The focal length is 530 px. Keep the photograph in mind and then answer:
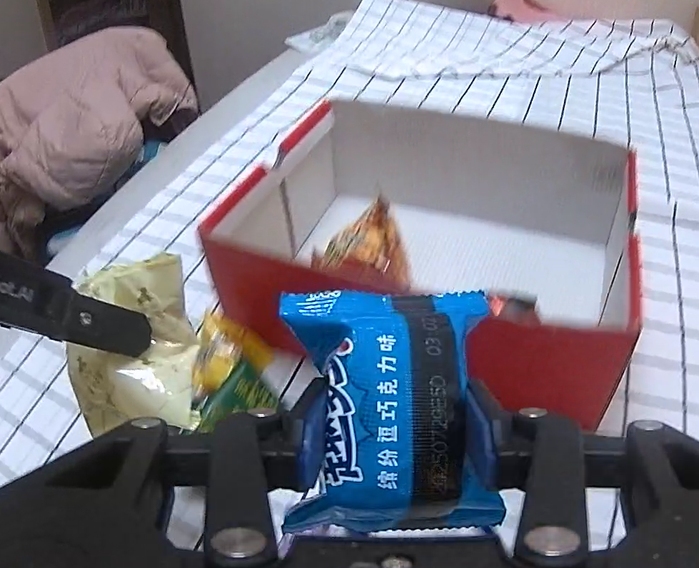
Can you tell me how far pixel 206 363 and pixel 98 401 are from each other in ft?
0.505

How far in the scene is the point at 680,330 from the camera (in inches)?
14.76

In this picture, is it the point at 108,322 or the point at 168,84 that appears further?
the point at 168,84

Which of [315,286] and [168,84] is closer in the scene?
[315,286]

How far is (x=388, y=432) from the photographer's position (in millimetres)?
121

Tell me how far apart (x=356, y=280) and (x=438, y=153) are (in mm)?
217

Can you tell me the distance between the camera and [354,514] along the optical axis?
0.122 meters

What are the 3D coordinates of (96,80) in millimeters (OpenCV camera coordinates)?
(-567, -436, 1015)

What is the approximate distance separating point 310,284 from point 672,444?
255mm

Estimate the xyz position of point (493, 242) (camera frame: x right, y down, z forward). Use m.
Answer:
(0.131, -0.038, 0.471)

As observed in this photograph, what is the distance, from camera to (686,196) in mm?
505

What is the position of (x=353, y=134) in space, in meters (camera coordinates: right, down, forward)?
(0.002, -0.140, 0.485)

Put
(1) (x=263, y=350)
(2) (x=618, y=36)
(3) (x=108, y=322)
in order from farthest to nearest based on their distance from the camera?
(2) (x=618, y=36), (1) (x=263, y=350), (3) (x=108, y=322)

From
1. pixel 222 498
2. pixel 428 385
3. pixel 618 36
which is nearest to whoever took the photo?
pixel 222 498

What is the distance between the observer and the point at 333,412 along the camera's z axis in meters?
0.124

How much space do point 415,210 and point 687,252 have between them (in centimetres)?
27.4

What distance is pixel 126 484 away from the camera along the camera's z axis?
0.234 feet

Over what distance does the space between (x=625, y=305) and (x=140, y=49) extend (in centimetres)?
116.2

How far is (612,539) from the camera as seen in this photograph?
26.2cm

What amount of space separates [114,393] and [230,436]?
134 millimetres

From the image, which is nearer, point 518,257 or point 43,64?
point 518,257

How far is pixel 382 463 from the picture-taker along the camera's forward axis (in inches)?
4.71

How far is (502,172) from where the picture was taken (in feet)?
1.475
